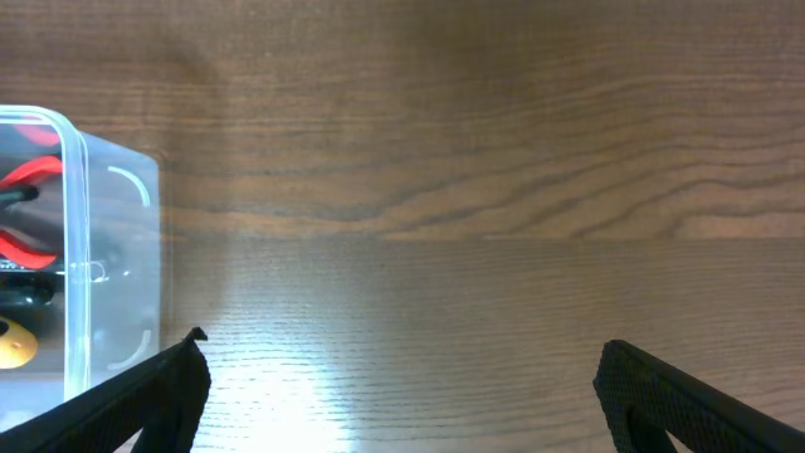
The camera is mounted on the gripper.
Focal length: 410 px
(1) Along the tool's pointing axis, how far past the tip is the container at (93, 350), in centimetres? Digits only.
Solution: 9.7
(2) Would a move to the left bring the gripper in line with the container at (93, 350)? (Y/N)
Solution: Y
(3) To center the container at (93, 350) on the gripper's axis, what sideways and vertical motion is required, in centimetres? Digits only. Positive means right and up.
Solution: -16.5, -8.1
